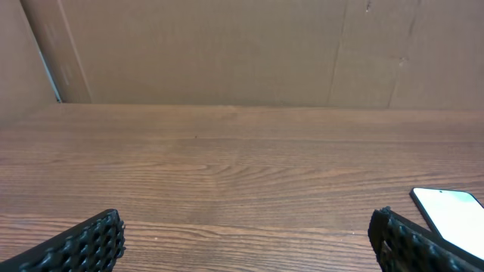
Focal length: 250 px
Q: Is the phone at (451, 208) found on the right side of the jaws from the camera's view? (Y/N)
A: Y
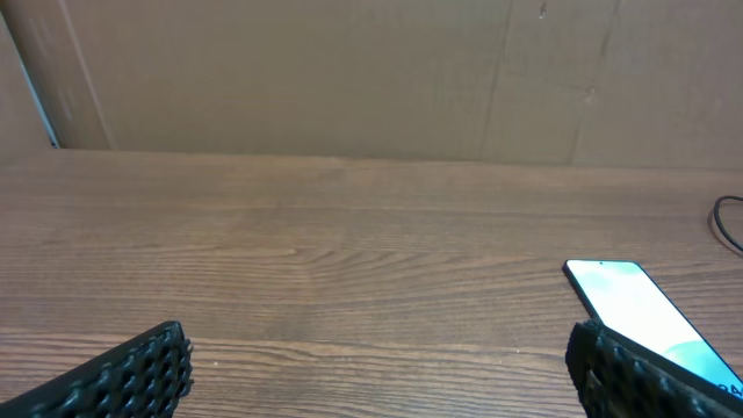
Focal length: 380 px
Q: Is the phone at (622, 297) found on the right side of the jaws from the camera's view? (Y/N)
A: Y
